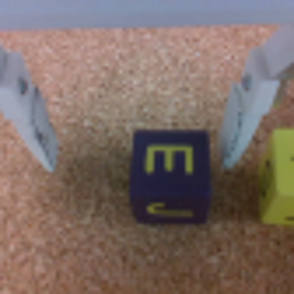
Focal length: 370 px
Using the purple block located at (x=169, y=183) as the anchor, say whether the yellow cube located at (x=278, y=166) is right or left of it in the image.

right

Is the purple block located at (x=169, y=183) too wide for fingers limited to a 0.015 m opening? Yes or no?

yes

